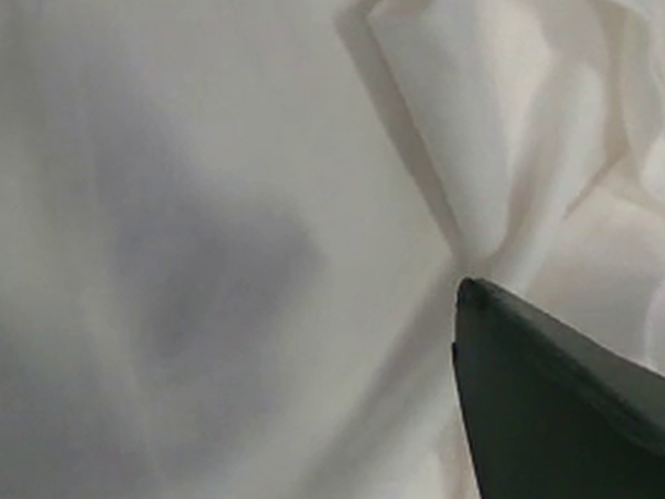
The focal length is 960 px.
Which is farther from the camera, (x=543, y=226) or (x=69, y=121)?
(x=543, y=226)

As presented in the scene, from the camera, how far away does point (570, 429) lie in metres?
0.10

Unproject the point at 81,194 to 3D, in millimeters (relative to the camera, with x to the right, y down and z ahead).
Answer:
(-45, -10, 167)

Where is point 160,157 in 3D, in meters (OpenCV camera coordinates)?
(-0.032, -0.017, 0.173)

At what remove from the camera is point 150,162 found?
0.17 meters

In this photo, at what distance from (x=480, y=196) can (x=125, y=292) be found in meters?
0.09

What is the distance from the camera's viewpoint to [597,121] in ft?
0.77

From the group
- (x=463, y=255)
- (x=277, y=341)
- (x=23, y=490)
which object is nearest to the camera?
(x=23, y=490)

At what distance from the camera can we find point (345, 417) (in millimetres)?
225

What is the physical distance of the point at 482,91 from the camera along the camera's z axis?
0.688 ft

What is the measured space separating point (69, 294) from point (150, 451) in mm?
42

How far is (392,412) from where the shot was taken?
232 mm

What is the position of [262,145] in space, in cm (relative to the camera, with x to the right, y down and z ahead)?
(-1.4, -2.0, 18.4)

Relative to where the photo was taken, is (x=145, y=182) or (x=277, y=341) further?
(x=277, y=341)

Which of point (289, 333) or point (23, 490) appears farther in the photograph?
point (289, 333)

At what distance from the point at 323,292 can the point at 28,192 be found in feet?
0.23

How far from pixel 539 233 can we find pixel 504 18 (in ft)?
0.18

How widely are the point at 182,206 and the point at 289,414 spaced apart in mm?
60

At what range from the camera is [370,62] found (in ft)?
0.63

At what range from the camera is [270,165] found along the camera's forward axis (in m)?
0.19

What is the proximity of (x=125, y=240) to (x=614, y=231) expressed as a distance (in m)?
0.13

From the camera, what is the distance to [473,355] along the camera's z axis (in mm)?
143

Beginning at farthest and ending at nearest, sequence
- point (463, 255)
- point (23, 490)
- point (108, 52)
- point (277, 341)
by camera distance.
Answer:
point (463, 255), point (277, 341), point (23, 490), point (108, 52)
